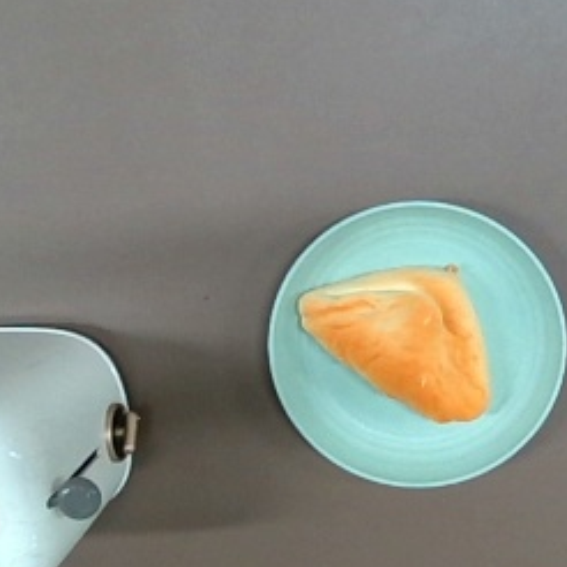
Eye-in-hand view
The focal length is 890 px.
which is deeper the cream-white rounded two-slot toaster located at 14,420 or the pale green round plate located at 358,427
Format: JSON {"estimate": "pale green round plate"}
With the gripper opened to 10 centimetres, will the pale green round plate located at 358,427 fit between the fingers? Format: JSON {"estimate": false}
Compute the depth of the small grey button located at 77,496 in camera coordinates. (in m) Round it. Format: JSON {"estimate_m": 0.49}
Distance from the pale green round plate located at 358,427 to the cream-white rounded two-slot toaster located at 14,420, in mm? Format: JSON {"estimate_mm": 231}
